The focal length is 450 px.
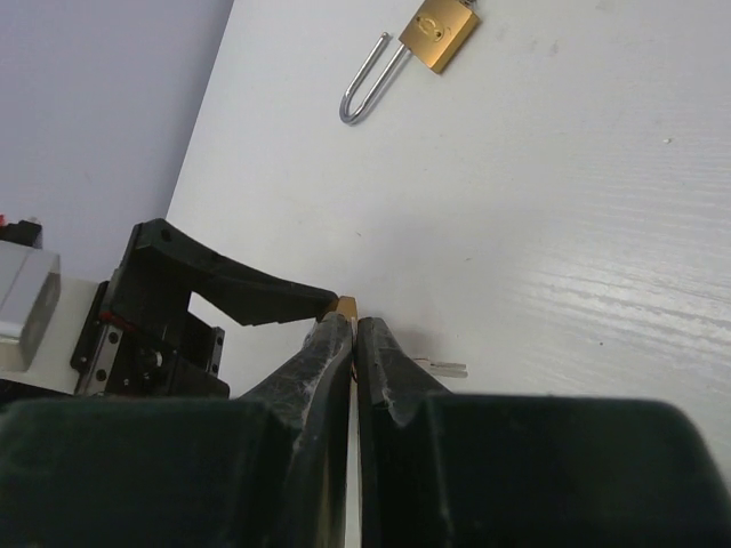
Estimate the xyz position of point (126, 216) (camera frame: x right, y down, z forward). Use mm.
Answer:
(-392, -90, 738)

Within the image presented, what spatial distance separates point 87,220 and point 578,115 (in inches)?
28.40

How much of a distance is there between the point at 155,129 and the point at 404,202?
0.59m

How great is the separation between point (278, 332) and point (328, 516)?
34.7 centimetres

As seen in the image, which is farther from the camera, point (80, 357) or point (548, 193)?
point (548, 193)

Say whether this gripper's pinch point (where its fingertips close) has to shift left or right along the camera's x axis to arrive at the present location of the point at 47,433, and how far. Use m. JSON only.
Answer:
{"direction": "left", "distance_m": 0.020}

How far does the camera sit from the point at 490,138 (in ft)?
0.92

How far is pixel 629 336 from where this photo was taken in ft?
0.65

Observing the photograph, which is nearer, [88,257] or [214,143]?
[214,143]

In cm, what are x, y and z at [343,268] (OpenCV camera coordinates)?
(-1.5, -0.1, 35.9)

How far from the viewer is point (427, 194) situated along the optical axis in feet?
1.02

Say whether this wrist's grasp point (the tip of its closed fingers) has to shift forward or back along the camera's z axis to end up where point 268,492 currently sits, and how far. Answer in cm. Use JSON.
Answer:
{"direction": "back", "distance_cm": 11.4}

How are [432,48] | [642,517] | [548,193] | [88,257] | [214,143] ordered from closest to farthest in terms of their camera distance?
[642,517]
[548,193]
[432,48]
[214,143]
[88,257]

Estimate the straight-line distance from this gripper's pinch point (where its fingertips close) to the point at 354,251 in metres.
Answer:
0.21

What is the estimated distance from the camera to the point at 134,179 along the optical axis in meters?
0.73

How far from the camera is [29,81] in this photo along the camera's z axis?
0.62 meters

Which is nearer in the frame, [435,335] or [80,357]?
[80,357]

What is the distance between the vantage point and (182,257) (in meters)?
0.25

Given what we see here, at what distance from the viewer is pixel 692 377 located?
17.8 centimetres

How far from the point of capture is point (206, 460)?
1.19 inches

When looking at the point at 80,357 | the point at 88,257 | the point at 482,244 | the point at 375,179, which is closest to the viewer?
the point at 80,357

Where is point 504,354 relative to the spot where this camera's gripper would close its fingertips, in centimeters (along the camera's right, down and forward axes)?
(7.8, 2.6, 9.1)

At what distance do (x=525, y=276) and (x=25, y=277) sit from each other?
231 millimetres

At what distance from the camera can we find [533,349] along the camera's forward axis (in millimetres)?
228

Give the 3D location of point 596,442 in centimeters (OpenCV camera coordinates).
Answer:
(1.6, 1.2, 3.1)

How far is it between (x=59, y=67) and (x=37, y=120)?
8.3cm

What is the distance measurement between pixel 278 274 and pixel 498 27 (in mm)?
273
